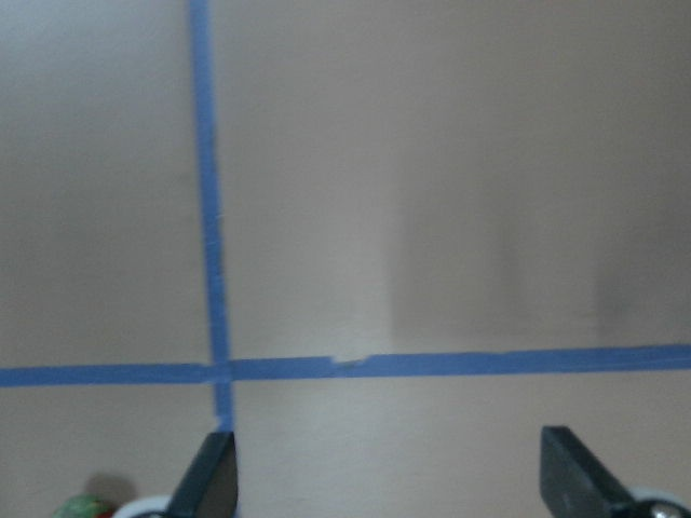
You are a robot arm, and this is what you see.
Pick the nearer of pixel (206, 308) and pixel (529, 126).
A) pixel (206, 308) B) pixel (529, 126)

B

Estimate how far from the lens pixel (48, 81) is.
A) 2.7 cm B) 11.6 cm C) 24.1 cm D) 5.6 cm

C

the depth at pixel (255, 173)?
A) 5.5 cm B) 22.4 cm C) 2.7 cm D) 11.1 cm

B

Distance of pixel (283, 56) from the lens?
A) 11.7 cm B) 21.7 cm

B

Along the viewing direction, how far away is pixel (71, 264)?
A) 43.9 cm B) 24.6 cm

B

I'd like the distance from the camera to pixel (112, 399).
A) 15.2 cm B) 24.7 cm

B

Find the distance between pixel (529, 126) and pixel (206, 308).
A) 29.8 cm B) 16.0 cm

B

Kindly provide the distance between pixel (71, 264) and pixel (255, 173).
A) 5.7 cm B) 19.5 cm C) 3.1 cm D) 10.5 cm

D

